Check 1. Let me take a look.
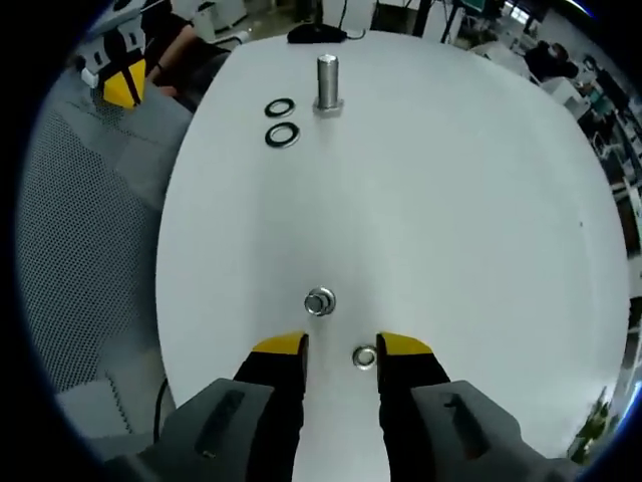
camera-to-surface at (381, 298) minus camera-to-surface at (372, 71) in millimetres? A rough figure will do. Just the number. -79
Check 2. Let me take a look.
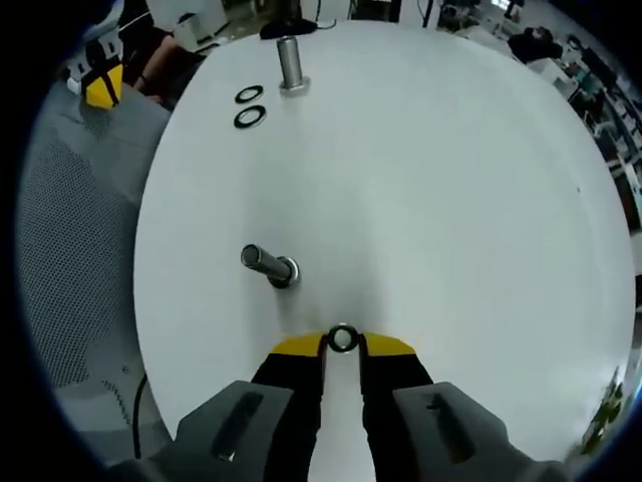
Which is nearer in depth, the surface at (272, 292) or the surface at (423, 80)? surface at (272, 292)
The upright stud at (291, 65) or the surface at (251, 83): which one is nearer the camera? upright stud at (291, 65)
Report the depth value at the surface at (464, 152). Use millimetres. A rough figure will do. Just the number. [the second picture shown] 164
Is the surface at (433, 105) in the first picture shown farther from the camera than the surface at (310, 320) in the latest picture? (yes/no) yes
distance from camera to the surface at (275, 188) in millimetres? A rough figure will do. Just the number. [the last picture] 154
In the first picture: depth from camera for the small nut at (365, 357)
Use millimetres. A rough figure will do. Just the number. 140
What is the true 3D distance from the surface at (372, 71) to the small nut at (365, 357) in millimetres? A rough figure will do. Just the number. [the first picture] 345
